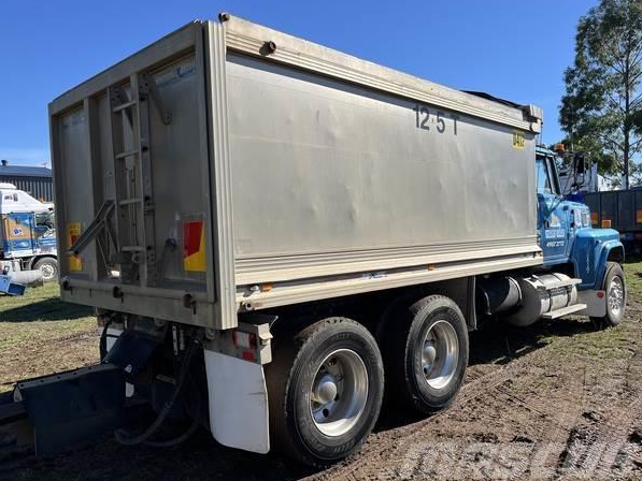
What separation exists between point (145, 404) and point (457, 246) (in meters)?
3.28

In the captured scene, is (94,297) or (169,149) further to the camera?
(94,297)

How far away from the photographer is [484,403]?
204 inches

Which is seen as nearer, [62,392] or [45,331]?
[62,392]

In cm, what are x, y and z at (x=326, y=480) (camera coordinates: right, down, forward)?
(4, 171, 374)

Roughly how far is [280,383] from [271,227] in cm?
107

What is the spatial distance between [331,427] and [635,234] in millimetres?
20131

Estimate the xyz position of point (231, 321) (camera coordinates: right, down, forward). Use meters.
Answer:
(-0.55, 0.50, 3.27)

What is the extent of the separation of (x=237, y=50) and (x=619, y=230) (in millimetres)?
21181

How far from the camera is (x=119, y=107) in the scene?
387cm

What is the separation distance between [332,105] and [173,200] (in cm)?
144

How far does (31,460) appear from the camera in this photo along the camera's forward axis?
13.7 feet

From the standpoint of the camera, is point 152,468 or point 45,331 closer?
point 152,468

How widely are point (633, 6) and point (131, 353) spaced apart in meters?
31.7

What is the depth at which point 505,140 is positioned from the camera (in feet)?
20.4

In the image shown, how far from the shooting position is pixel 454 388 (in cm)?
510

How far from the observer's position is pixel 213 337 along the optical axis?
3589 millimetres

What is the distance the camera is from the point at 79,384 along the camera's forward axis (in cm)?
362

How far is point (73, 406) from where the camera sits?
3556 millimetres

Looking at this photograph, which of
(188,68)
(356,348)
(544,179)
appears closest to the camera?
(188,68)

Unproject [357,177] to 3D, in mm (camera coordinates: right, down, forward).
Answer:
(297, -510, 4279)

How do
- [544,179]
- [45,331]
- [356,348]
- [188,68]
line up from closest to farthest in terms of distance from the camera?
[188,68]
[356,348]
[544,179]
[45,331]

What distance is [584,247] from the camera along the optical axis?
810 centimetres
